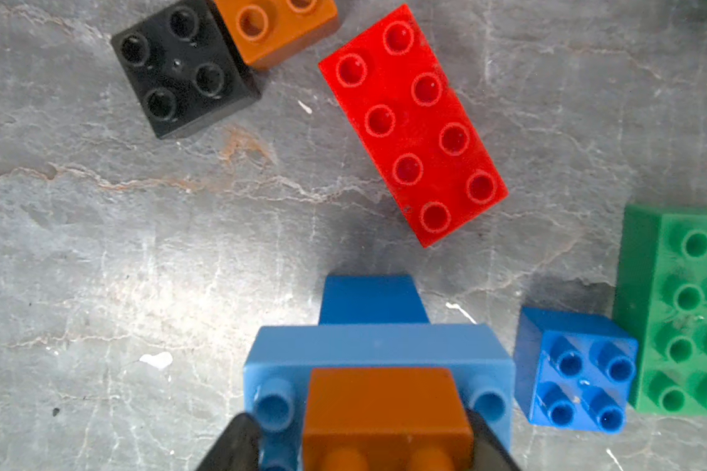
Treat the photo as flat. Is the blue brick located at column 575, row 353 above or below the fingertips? Above.
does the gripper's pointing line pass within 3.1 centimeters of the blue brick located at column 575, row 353 No.
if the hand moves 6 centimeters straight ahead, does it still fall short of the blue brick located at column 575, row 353 No.
